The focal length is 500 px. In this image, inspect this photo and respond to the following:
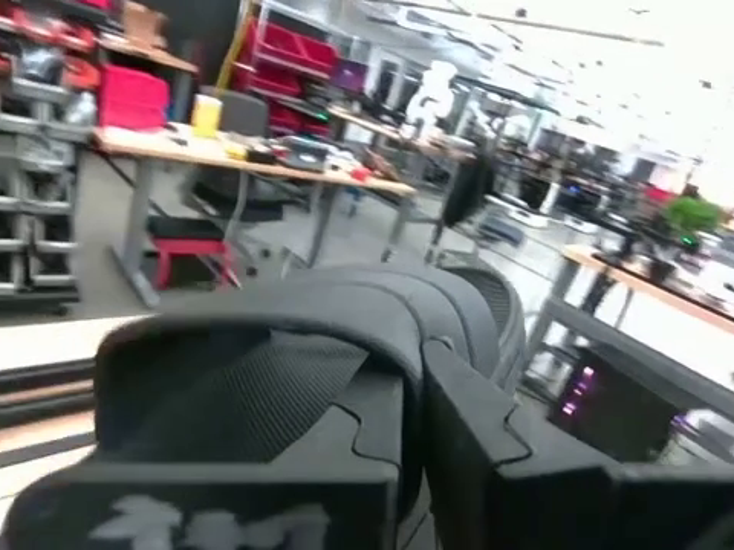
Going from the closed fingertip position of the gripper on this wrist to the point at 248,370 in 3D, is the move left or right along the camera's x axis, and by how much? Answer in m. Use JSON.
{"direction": "left", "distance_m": 0.037}

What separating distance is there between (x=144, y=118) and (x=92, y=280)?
2.683 feet

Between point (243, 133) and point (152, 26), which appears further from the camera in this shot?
point (152, 26)

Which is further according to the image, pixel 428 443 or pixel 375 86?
pixel 375 86

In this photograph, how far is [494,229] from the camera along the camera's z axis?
14.105ft

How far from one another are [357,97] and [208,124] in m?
2.740

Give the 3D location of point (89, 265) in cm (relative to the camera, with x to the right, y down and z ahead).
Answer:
(-140.8, -5.0, 246.9)

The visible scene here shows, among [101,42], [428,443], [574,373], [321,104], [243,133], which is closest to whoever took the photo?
[428,443]

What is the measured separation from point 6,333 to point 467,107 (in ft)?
16.525

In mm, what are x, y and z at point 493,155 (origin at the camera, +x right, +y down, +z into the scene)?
(1042, -995, 4122)

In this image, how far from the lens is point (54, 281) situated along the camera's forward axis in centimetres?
196.4

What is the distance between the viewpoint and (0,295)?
1816 mm

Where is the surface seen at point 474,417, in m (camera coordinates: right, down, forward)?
(0.015, 0.020, 0.070)

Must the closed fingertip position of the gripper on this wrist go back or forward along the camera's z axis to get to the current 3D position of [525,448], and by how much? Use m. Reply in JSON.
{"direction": "back", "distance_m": 0.048}

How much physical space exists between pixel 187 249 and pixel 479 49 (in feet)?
12.641

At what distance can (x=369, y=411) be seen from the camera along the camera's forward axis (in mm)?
71

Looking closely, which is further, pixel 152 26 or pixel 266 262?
pixel 152 26

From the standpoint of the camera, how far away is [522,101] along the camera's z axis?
4952mm

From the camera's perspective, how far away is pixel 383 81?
16.590 feet

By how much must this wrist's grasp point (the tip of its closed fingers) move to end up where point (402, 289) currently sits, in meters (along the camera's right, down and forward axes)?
(0.000, -0.016, 0.010)

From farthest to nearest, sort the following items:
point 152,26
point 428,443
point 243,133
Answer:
point 152,26
point 243,133
point 428,443

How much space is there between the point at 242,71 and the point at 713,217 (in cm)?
404.9

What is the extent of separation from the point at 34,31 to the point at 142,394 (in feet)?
6.540

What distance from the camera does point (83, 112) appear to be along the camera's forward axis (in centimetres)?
178.4

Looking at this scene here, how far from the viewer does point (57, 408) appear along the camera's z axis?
1.709 ft

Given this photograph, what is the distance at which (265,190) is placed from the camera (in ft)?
9.993

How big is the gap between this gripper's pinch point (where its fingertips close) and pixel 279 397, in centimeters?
3.1
